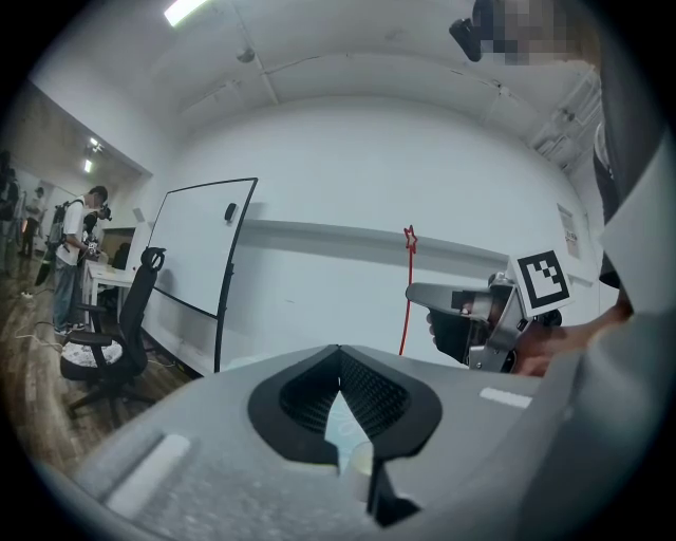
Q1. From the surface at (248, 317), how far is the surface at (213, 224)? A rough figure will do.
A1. 70 cm.

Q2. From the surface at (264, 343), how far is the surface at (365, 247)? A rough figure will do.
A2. 98 cm.

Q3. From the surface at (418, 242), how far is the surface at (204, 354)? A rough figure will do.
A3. 191 cm.

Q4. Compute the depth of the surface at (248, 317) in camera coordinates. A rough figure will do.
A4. 106 cm.

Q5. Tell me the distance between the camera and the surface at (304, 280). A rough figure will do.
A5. 106 cm.

